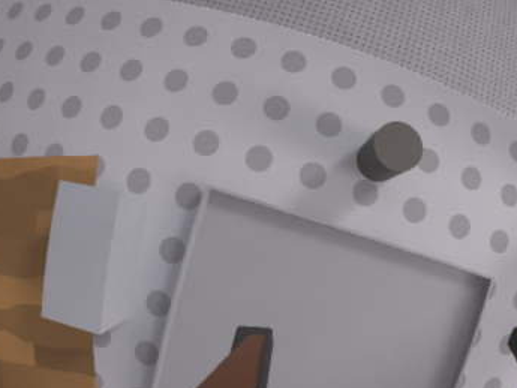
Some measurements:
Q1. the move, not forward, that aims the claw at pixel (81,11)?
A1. left by 20.0 cm / up by 13.3 cm

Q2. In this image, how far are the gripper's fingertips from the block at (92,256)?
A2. 15.4 cm

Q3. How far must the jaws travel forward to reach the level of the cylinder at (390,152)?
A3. 11.2 cm

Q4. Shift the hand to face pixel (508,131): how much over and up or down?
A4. right by 11.6 cm / up by 3.6 cm

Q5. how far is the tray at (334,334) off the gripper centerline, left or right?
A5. left by 1.3 cm

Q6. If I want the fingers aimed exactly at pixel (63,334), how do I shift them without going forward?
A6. left by 19.5 cm / down by 7.8 cm

